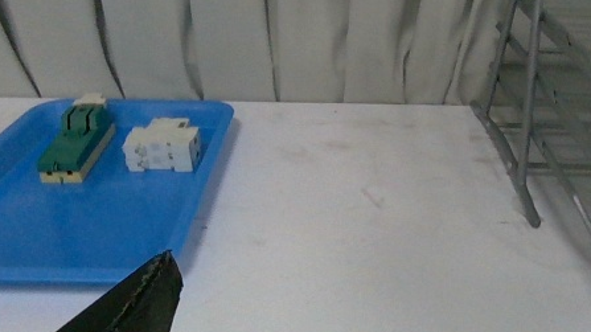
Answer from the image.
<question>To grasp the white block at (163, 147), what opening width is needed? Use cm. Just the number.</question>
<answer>8.4</answer>
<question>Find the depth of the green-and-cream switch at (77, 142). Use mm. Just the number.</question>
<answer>600</answer>
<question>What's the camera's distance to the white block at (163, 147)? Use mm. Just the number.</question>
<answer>579</answer>
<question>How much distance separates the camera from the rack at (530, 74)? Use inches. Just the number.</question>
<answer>20.6</answer>
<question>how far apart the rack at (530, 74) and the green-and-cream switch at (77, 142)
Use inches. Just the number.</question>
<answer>19.7</answer>
